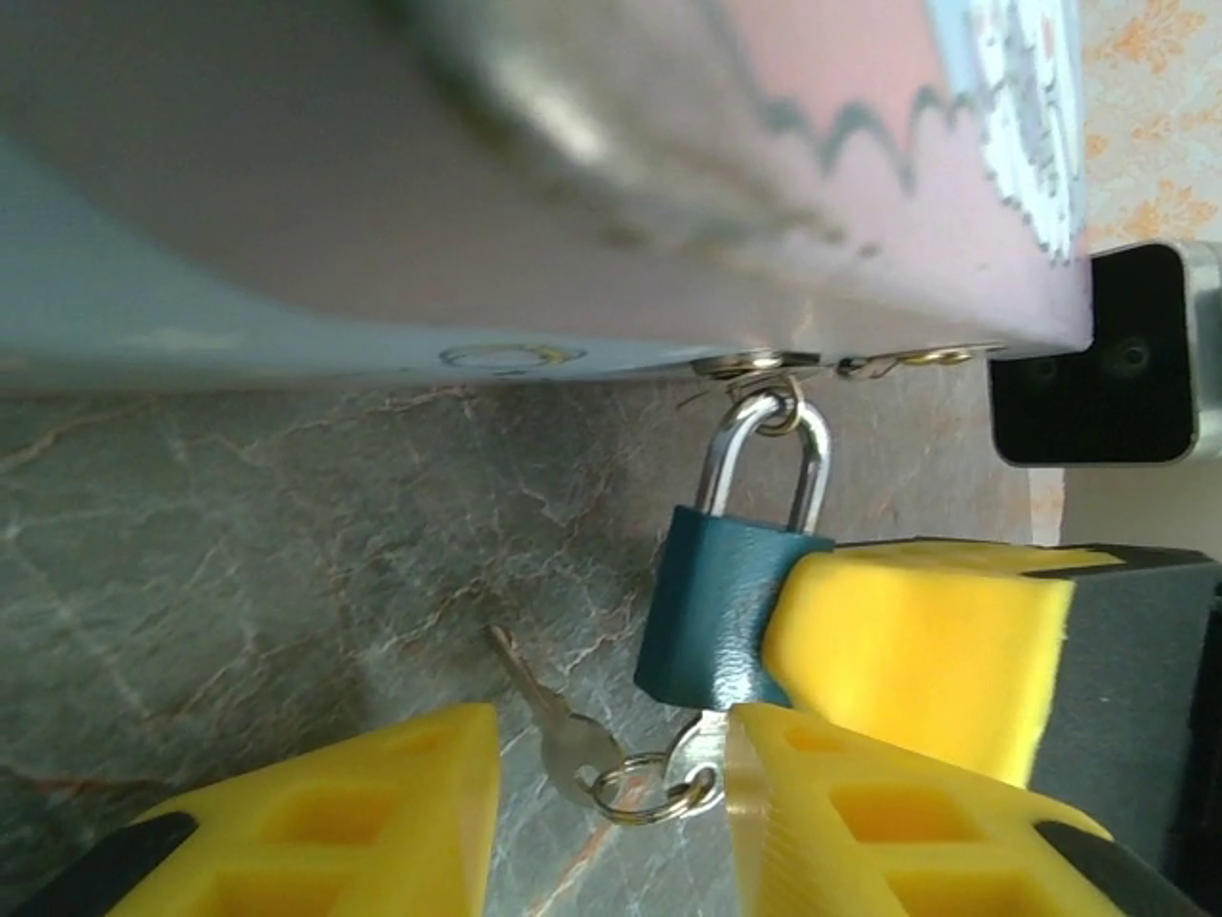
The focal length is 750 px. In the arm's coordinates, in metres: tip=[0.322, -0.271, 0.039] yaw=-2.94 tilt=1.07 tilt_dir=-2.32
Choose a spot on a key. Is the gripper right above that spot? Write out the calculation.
Key: pixel (550, 723)
Going straight down, the gripper lands at: (459, 709)
Gap right in the image: about 0.009 m
Gap up in the image: about -0.003 m
Image right, in the arm's axes = (cos(yaw), sin(yaw)) = (cos(-2.94), sin(-2.94)) = (-0.980, -0.200)
Image up, in the arm's axes = (-sin(yaw), cos(yaw)) = (0.200, -0.980)
Move = gap right * image right + gap up * image up = 0.009 * (-0.980, -0.200) + (-0.003) * (0.200, -0.980) = (-0.009, 0.001) m
Goal = tip + move = (0.322, -0.271) + (-0.009, 0.001) = (0.313, -0.270) m
Length of the move = sqrt((-0.009)^2 + 0.001^2) = 0.009 m
Lined up (within 0.02 m)? 0.009 < 0.02, so yes
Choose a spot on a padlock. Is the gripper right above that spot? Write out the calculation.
Padlock: pixel (716, 602)
Going straight down, the gripper lands at: (459, 709)
Gap right in the image: about 0.006 m
Gap up in the image: about 0.017 m
Image right, in the arm's axes = (cos(yaw), sin(yaw)) = (cos(-2.94), sin(-2.94)) = (-0.980, -0.200)
Image up, in the arm's axes = (-sin(yaw), cos(yaw)) = (0.200, -0.980)
Move = gap right * image right + gap up * image up = 0.006 * (-0.980, -0.200) + 0.017 * (0.200, -0.980) = (-0.002, -0.018) m
Goal = tip + move = (0.322, -0.271) + (-0.002, -0.018) = (0.320, -0.289) m
Length of the move = sqrt((-0.002)^2 + (-0.018)^2) = 0.018 m
Lined up (within 0.02 m)? 0.018 < 0.02, so yes
